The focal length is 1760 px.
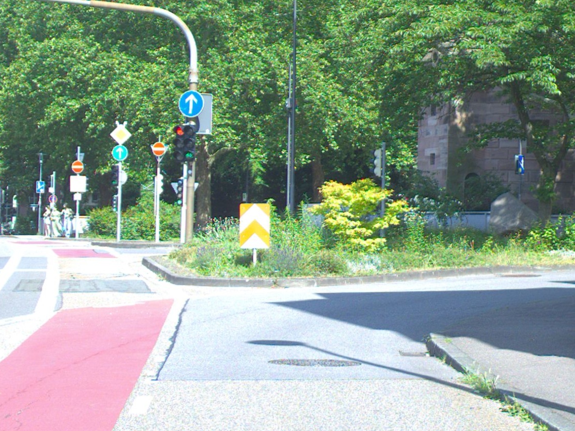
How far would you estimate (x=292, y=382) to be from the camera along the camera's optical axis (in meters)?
14.5

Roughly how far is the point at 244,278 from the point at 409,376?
1436 centimetres

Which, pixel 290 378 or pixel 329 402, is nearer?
pixel 329 402

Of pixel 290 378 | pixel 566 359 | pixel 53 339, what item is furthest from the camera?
pixel 53 339

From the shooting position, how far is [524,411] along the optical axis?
1251 cm

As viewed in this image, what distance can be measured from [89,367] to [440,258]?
58.1 feet

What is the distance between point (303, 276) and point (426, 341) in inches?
412

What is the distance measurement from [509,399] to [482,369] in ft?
5.35

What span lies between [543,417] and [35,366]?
5.40 m

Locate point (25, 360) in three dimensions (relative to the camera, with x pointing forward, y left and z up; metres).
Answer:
(16.31, 2.41, -1.33)

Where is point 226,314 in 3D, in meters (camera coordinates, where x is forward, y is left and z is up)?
(22.61, 0.78, -1.26)

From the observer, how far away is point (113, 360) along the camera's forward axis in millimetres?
16245

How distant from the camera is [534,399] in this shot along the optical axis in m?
12.9

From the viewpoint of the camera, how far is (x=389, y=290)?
28223mm

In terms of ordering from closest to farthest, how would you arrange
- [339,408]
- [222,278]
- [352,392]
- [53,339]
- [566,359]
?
[339,408] → [352,392] → [566,359] → [53,339] → [222,278]

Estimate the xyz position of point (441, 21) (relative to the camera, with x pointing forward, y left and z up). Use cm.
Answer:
(3370, -294, 369)

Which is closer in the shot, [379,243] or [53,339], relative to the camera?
[53,339]

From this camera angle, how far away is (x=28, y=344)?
18038 mm

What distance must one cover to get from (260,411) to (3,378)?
10.6 ft

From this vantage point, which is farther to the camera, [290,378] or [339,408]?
[290,378]

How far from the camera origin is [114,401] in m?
13.0

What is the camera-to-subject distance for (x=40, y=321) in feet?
69.9

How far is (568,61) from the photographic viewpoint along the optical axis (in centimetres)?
3314
